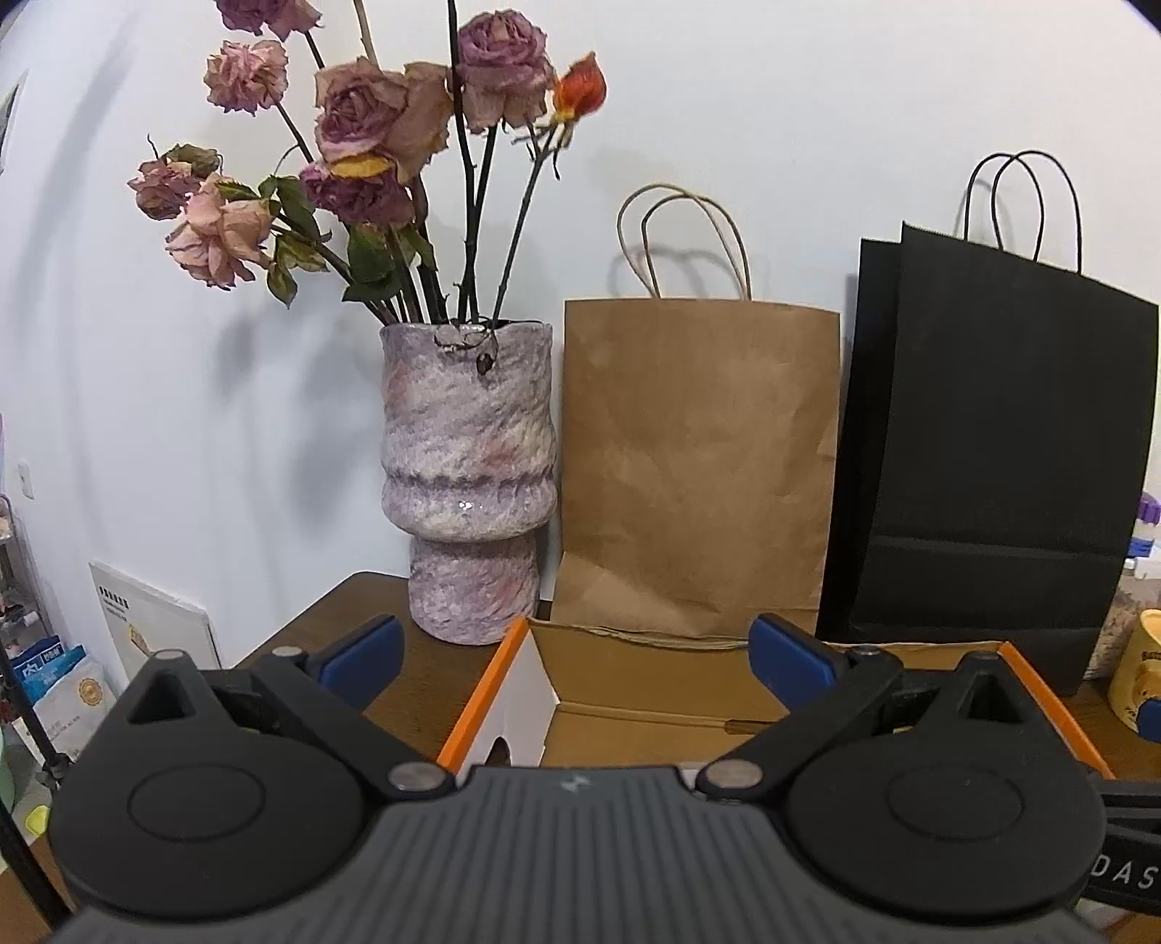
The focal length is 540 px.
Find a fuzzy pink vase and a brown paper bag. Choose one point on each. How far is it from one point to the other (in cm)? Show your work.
Fuzzy pink vase: at (469, 441), depth: about 34.6 cm
Brown paper bag: at (699, 411), depth: about 36.8 cm
Difference across the image: about 15.6 cm
Depth difference = 36.8 - 34.6 = 2.2 cm
Distance = sqrt(difference across the image^2 + depth difference^2) = sqrt(15.6^2 + 2.2^2) = 15.8 cm
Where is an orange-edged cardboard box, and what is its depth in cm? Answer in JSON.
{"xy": [562, 696], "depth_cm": 33.2}
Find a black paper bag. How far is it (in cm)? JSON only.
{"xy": [993, 444], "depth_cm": 27.6}
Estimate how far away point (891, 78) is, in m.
0.303
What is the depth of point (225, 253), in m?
0.256
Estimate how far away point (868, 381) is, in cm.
32.9
